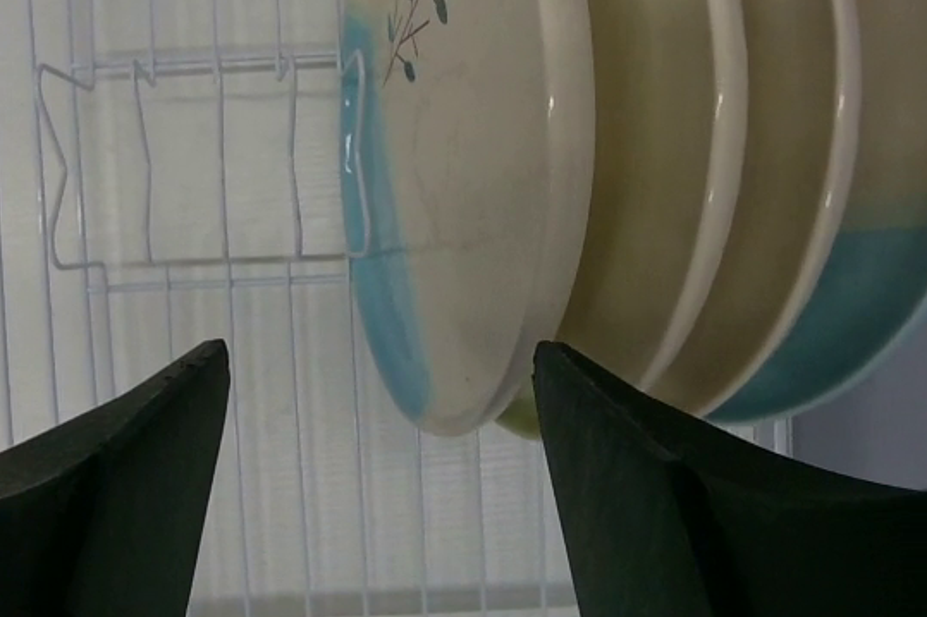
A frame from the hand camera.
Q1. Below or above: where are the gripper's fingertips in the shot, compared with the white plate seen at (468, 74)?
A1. below

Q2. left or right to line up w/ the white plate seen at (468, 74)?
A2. right

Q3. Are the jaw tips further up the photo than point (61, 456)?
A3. yes

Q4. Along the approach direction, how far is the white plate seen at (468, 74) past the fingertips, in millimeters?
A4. 85 millimeters

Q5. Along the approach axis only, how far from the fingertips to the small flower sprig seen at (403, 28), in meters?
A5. 0.137 meters

